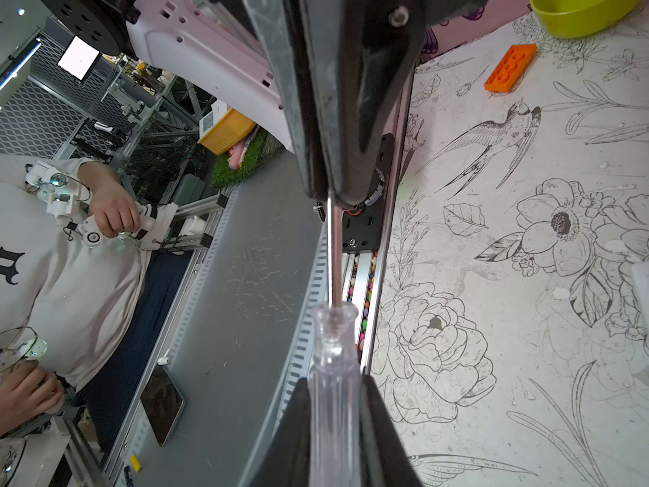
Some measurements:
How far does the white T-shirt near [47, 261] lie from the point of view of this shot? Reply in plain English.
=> Approximately 725mm.
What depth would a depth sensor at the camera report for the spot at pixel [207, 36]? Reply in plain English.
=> 272mm, roughly.
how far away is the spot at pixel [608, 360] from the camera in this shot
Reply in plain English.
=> Maybe 208mm.
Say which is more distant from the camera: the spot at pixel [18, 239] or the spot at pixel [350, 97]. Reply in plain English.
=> I think the spot at pixel [18, 239].
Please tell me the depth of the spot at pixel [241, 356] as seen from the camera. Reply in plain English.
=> 475mm, roughly.
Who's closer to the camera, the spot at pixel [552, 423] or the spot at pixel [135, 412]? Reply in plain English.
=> The spot at pixel [552, 423], I think.
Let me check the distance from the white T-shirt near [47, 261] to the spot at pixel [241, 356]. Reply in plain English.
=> The distance is about 637mm.
